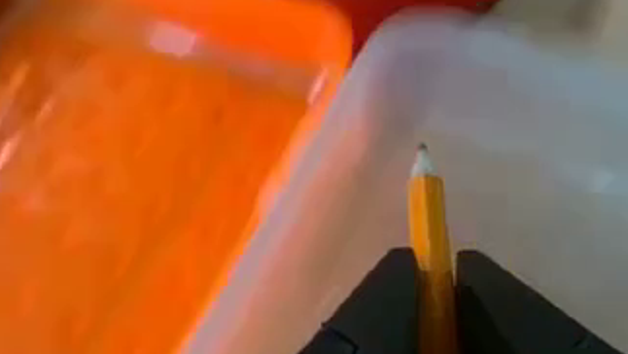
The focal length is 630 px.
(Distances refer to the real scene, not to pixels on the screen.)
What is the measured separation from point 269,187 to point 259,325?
5.3 centimetres

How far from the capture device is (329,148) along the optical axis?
5.20 inches

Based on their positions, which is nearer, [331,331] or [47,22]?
[331,331]

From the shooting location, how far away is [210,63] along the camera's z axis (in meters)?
0.19

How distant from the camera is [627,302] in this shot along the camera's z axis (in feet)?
0.47

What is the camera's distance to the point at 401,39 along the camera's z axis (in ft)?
0.48

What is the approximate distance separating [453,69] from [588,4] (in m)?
0.08

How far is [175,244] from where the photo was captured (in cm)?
16.3

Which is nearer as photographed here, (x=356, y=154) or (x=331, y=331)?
(x=331, y=331)

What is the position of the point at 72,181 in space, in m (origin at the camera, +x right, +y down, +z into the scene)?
(-0.064, 0.001, 0.177)

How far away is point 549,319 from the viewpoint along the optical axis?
0.07 meters

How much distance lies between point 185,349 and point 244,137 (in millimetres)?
78

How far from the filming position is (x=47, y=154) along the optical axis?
0.18m

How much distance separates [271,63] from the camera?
0.608 feet

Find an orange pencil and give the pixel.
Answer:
(432, 277)

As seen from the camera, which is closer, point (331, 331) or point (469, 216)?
point (331, 331)

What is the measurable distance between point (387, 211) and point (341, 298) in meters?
0.03

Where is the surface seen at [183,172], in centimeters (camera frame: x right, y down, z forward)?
(-3.4, -0.1, 17.5)
